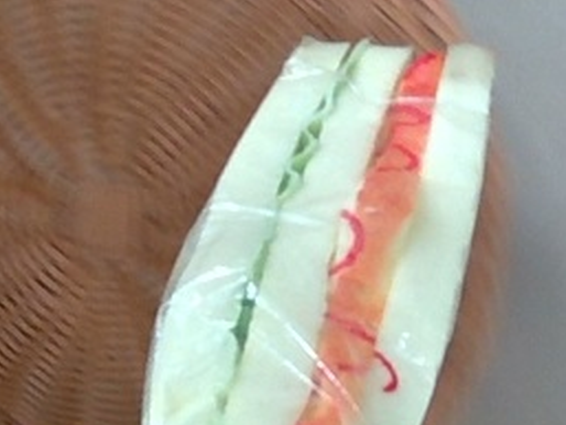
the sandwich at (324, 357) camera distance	14.3 centimeters
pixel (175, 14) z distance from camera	31.8 centimeters
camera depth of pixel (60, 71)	33.0 centimeters
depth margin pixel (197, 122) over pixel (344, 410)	18.6 centimeters
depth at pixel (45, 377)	35.7 centimeters
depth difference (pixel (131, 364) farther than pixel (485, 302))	6.8 centimeters
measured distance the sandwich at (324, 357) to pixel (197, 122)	19.5 centimeters
